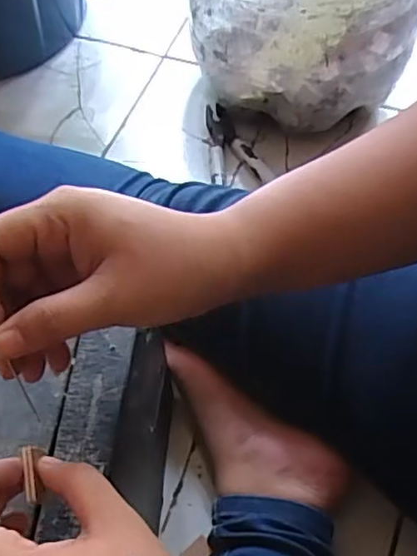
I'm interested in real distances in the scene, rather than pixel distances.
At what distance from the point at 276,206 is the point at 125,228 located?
0.243ft

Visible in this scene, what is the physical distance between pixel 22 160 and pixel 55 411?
34.6cm

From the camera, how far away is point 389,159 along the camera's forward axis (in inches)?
11.96

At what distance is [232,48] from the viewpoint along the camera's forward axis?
2.128ft

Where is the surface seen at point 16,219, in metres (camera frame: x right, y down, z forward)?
(-0.078, -0.022, 0.252)

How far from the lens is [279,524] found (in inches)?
16.32

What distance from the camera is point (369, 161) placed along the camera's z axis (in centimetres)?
30.4

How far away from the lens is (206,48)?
0.673 m

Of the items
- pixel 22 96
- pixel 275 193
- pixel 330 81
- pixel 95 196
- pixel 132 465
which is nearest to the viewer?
pixel 95 196

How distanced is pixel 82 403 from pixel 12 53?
568mm

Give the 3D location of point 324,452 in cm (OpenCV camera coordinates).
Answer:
(8.6, 13.0, 44.4)

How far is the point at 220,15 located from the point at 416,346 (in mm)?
384

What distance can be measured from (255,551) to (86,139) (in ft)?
1.678

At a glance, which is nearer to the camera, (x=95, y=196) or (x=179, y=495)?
(x=95, y=196)

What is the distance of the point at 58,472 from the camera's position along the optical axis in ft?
0.841

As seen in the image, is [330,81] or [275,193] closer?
[275,193]

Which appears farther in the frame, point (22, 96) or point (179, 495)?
point (22, 96)

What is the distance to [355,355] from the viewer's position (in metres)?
0.435

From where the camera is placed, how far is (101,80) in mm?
792

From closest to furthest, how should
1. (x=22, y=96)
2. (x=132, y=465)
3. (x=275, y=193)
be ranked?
(x=275, y=193)
(x=132, y=465)
(x=22, y=96)

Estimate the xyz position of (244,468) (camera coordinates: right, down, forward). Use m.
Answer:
(0.027, 0.145, 0.452)

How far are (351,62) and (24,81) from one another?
39.4 centimetres

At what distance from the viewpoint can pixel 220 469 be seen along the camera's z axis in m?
0.456
